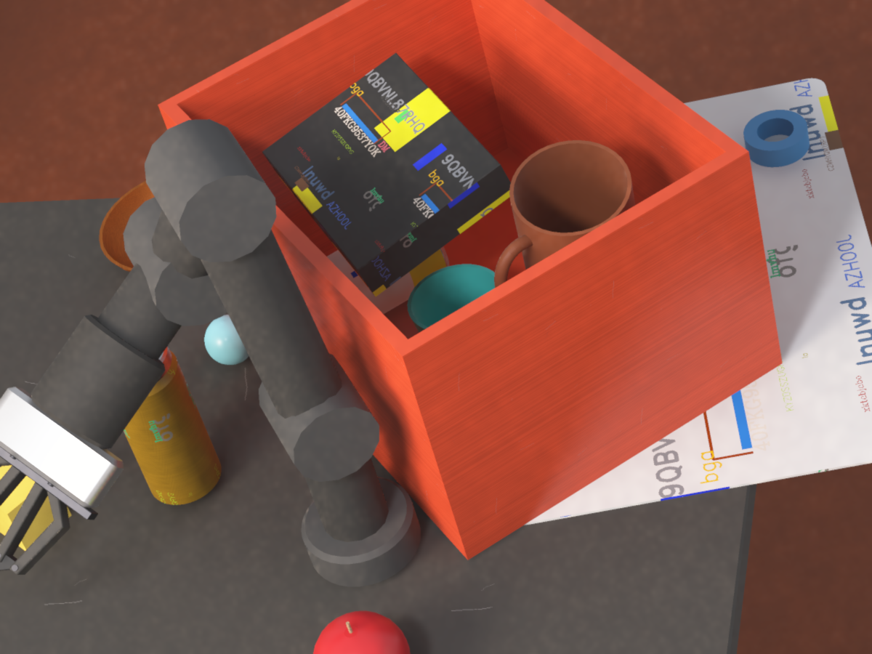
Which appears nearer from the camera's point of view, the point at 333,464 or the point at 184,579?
the point at 333,464

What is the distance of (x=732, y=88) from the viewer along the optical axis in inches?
124.32

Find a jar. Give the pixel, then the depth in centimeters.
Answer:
[173, 440], 174.2 centimeters

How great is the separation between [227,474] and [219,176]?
446mm

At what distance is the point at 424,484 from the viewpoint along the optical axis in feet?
5.51

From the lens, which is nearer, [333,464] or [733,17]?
[333,464]

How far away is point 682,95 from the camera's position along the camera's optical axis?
3.17 m

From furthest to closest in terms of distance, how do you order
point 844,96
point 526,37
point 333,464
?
1. point 844,96
2. point 526,37
3. point 333,464

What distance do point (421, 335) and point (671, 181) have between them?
0.967 ft

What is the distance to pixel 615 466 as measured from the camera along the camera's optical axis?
5.639 ft

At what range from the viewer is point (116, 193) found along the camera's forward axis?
3295 mm

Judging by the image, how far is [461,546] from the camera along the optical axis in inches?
66.13

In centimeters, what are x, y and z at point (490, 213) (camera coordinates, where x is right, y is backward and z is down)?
(4.8, -196.6, -10.0)

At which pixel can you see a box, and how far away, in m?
(388, 173), 1.764 m

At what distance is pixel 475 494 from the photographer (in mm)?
1651

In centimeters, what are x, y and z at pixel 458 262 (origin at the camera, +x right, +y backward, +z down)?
(2.0, -192.7, -5.6)

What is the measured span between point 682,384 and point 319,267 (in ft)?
0.99

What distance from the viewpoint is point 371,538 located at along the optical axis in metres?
1.68

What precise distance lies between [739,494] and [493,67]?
0.48m
